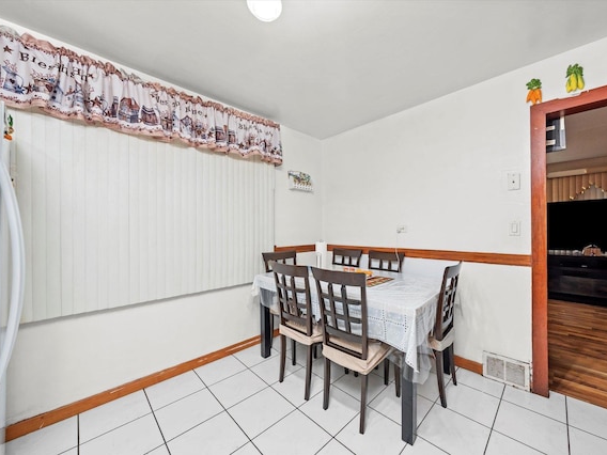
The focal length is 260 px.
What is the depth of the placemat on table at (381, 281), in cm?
214.8
